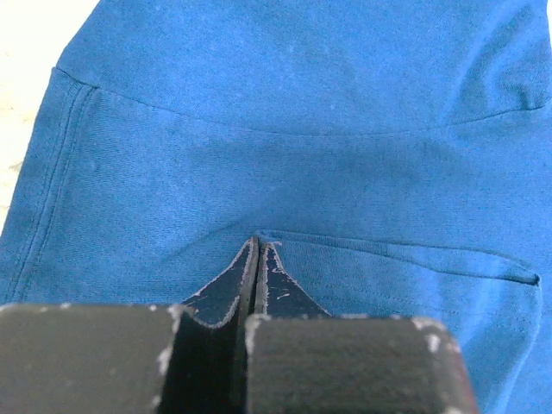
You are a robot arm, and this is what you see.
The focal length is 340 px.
Of point 153,140 and point 213,297, the camera is closer to point 213,297.
From point 377,197 to point 150,78 it is five inches.
The distance from the camera to point 150,78 comes out to six inches.
